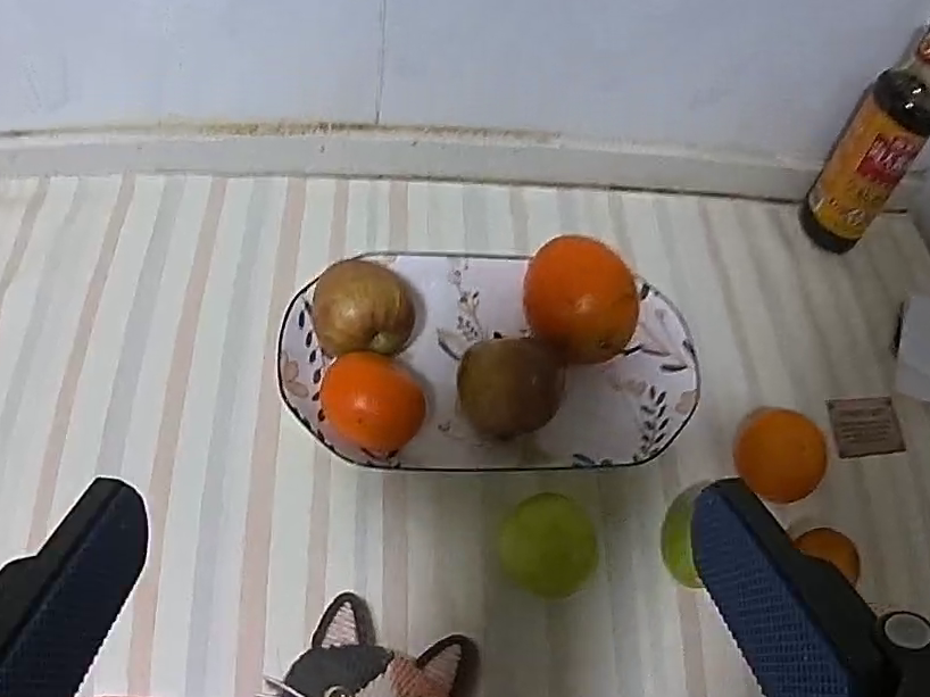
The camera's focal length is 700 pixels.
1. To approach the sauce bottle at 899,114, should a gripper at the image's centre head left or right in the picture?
right
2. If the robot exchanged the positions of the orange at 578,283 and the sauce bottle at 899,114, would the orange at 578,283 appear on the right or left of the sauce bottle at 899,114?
right
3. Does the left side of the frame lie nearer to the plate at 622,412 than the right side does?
no
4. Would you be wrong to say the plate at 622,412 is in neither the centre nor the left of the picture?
no
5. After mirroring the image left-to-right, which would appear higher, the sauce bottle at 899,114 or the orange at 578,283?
the sauce bottle
